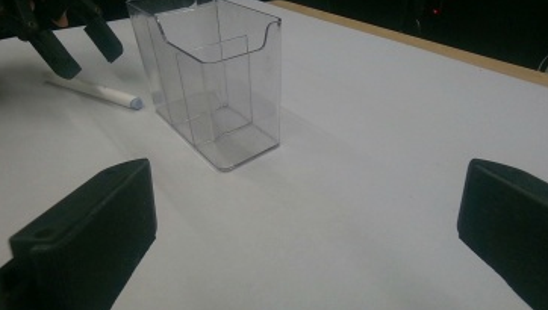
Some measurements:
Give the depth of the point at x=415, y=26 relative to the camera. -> 2.017 meters.
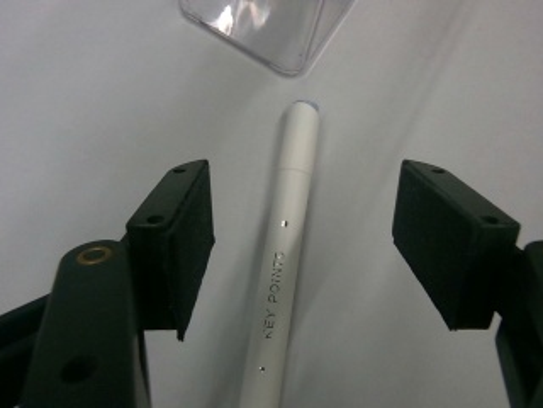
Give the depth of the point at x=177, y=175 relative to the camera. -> 0.093 meters.
